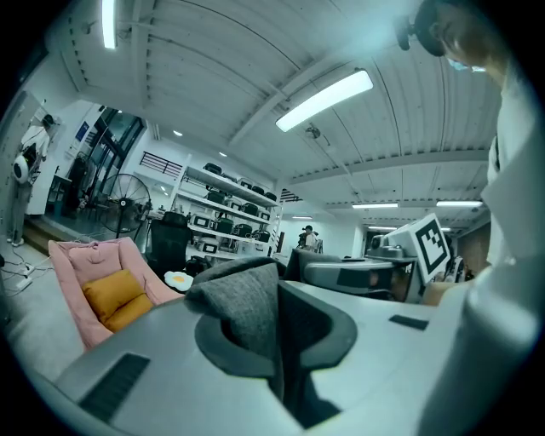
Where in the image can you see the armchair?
(80, 264)

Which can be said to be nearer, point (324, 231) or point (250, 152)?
point (250, 152)

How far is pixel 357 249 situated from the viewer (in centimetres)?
485.1

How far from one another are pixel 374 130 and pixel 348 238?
4.23 m

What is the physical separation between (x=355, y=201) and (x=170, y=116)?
5.40 m

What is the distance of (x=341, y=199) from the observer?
4111 mm

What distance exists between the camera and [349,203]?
413.1 cm

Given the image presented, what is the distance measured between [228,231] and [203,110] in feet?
7.18

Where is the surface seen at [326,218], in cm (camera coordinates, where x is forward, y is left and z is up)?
(546.9, -239.6, -2.5)

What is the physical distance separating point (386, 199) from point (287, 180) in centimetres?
306.8

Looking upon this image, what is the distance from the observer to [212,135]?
7.240 feet

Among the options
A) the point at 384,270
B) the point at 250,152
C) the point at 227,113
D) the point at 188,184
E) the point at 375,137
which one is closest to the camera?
the point at 384,270

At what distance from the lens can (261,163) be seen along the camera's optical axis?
2.93m

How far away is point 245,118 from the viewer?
1.83 metres

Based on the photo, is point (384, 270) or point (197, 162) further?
point (197, 162)

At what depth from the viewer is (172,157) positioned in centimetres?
592.5

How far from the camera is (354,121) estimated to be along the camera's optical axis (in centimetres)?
138.8

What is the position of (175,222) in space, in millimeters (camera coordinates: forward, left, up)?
(1400, 1221, -61)
